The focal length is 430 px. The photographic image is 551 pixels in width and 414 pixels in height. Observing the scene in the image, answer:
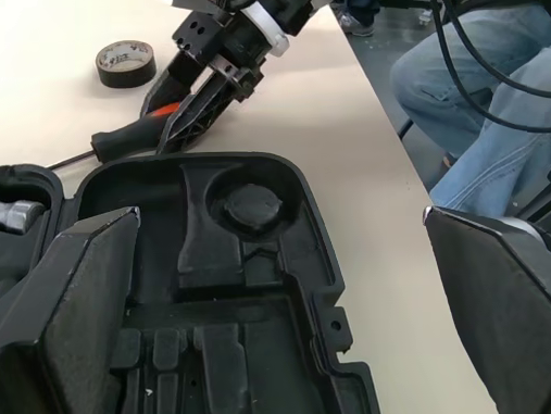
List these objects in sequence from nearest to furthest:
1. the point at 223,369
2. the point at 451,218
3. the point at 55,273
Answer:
1. the point at 55,273
2. the point at 451,218
3. the point at 223,369

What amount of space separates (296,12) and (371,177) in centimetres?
12.4

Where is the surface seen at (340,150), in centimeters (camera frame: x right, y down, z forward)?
(4.9, -4.3, 32.8)

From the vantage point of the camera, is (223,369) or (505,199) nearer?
(223,369)

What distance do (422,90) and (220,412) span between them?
1.04 meters

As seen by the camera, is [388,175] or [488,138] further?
[488,138]

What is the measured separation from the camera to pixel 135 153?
0.30m

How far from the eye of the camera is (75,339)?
0.07m

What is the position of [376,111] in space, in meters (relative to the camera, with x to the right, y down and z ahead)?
(0.084, -0.081, 0.366)

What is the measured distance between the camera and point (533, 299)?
2.67 inches

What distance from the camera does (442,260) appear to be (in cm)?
9.7

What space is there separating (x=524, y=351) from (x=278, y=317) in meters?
0.16

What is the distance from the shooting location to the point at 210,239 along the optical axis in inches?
9.25

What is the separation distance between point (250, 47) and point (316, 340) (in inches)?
7.42

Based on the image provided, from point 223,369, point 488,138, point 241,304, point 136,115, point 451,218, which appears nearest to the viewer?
point 451,218

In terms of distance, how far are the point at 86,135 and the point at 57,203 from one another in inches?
3.76

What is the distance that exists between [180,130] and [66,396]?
0.25m

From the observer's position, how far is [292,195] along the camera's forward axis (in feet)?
0.87

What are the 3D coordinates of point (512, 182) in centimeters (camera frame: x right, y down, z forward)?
(41.4, -4.4, 77.5)

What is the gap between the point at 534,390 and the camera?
2.71 inches

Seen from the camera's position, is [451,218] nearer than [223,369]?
Yes

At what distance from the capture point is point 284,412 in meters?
0.20

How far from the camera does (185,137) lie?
12.02 inches
